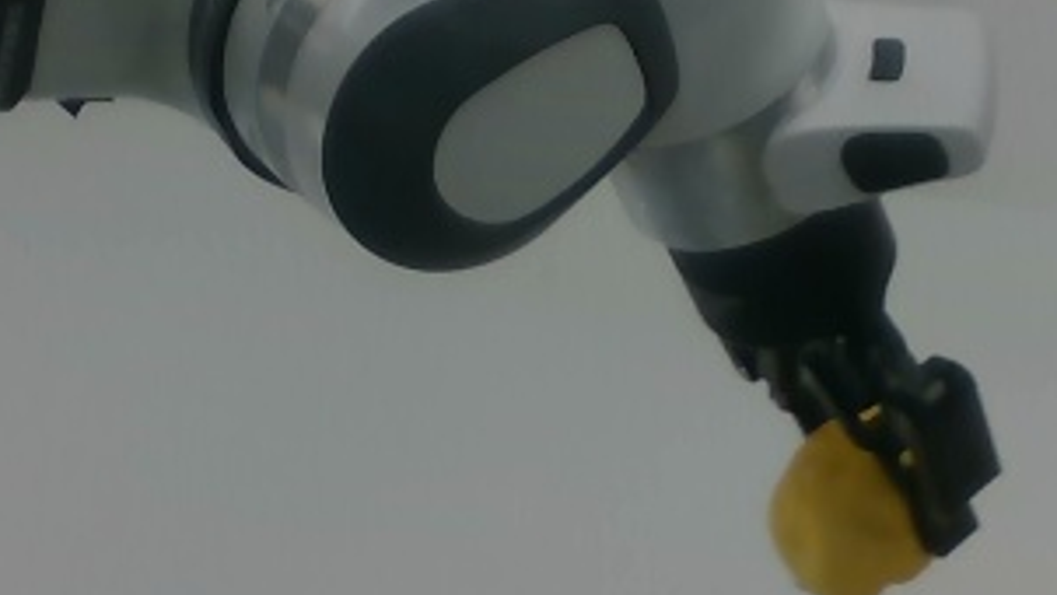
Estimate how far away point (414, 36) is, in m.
0.593
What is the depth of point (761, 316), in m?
0.718
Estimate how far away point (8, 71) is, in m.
0.651
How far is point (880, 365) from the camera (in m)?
0.731
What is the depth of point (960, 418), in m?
0.723
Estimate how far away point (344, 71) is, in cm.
59.5
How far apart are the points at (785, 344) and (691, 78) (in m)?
0.120
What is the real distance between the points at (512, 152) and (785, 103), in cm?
10.4
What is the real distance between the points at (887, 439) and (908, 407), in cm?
4.7
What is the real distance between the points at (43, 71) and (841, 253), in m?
0.266
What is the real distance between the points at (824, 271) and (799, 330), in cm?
2.4
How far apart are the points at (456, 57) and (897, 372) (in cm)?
22.3
